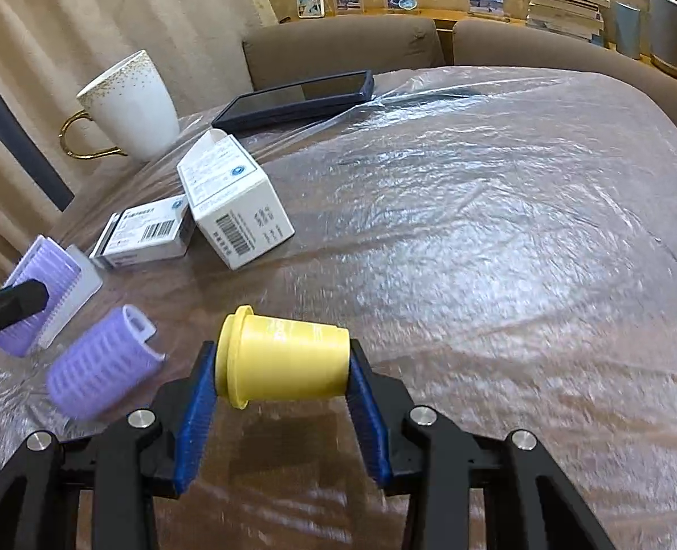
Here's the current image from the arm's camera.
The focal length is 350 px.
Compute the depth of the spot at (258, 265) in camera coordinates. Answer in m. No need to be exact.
0.20 metres

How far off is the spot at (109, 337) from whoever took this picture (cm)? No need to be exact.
15 centimetres

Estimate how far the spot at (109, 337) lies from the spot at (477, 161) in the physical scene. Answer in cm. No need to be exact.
25 centimetres

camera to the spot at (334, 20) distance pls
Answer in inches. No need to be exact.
41 inches

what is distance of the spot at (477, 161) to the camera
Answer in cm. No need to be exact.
21 centimetres

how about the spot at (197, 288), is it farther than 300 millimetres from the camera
no

